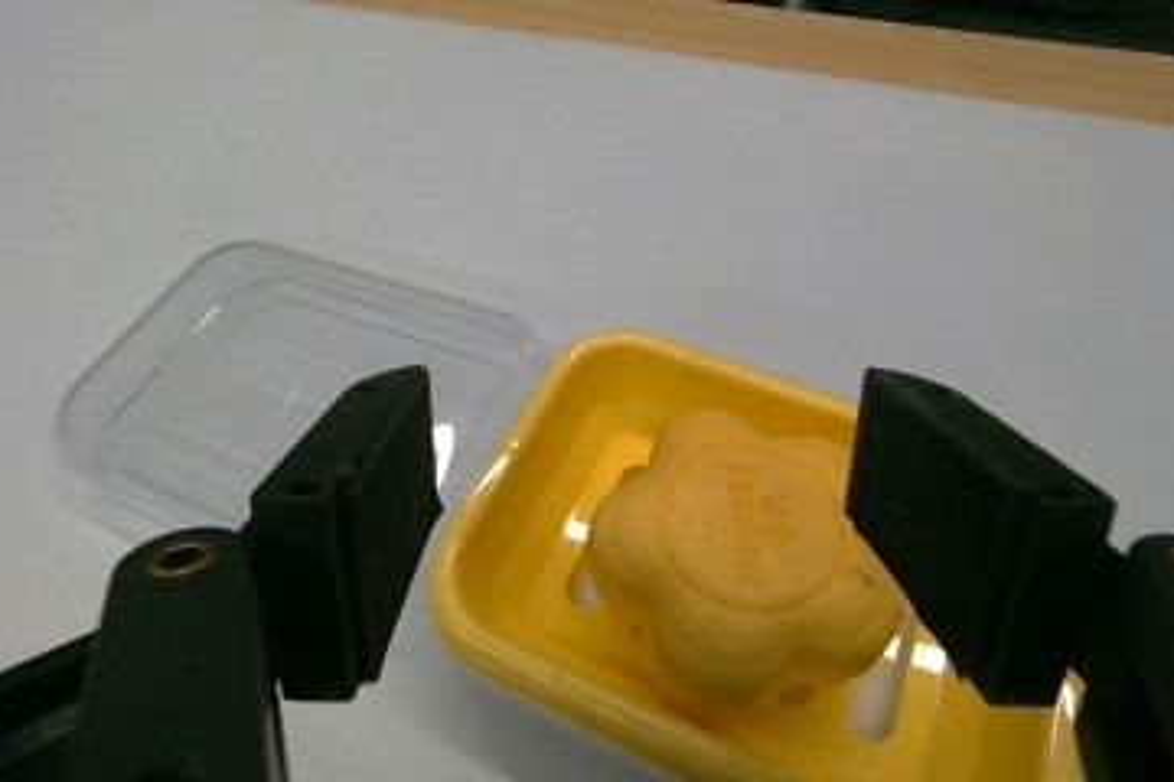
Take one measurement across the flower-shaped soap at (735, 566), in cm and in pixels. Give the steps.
True size: about 5.8 cm
Opposite edges: (682, 418), (779, 684)
Apparent size = sqrt((779 - 682)^2 + (684 - 418)^2) = 283 px
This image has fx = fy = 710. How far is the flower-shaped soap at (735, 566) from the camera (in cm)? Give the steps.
Distance from the camera = focal length * true size / apparent size = 710 * 5.8 / 283 = 14.6 cm
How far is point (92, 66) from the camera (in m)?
0.35
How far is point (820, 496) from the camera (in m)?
0.15
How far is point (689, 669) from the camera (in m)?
0.13
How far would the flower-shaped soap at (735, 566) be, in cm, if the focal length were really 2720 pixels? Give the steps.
Distance from the camera = focal length * true size / apparent size = 2720 * 5.8 / 283 = 55.7 cm
